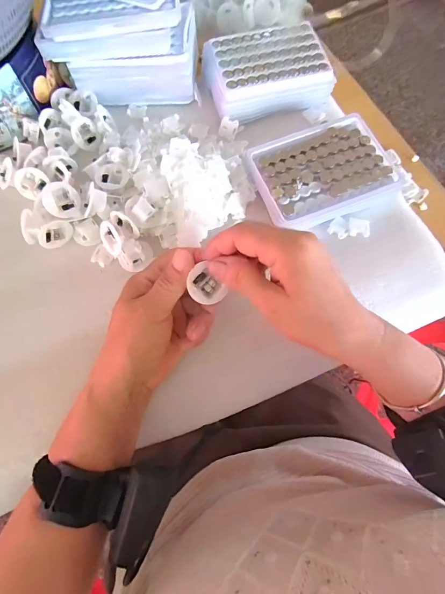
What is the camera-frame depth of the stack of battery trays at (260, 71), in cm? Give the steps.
Edge pixels: (207, 86), (328, 59)
Physical size across the view ≈ 14.0 cm
Apparent size = sqrt((328 - 207)^2 + (86 - 59)^2) = 124 px
Focal length ≈ 330 px
Depth = focal length * physical size / apparent size = 330 * 14.0 / 124 = 37.3 cm
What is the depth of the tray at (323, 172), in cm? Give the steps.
Edge pixels: (261, 197), (384, 149)
Physical size across the view ≈ 13.3 cm
Apparent size = sqrt((384 - 261)^2 + (197 - 149)^2) = 132 px
Depth = focal length * physical size / apparent size = 330 * 13.3 / 132 = 33.2 cm
